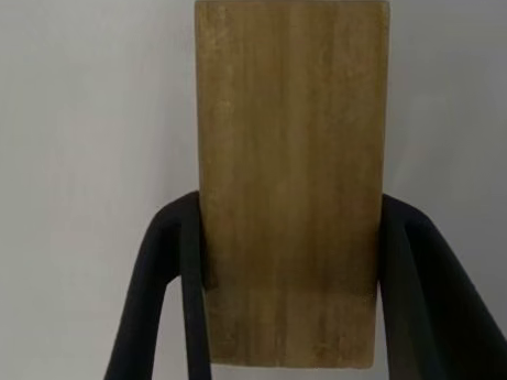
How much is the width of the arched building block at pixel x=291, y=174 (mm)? 28 mm
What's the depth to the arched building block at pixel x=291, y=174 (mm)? 107 mm
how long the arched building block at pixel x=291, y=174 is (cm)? 5.7 cm
